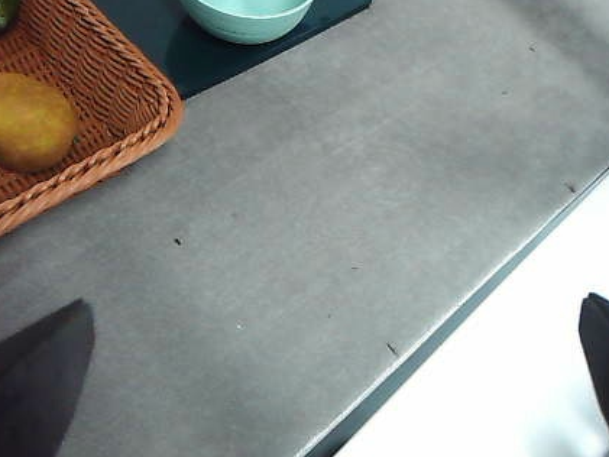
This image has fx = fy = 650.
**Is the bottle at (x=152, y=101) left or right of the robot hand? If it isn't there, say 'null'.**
null

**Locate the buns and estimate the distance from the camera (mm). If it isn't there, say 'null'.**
null

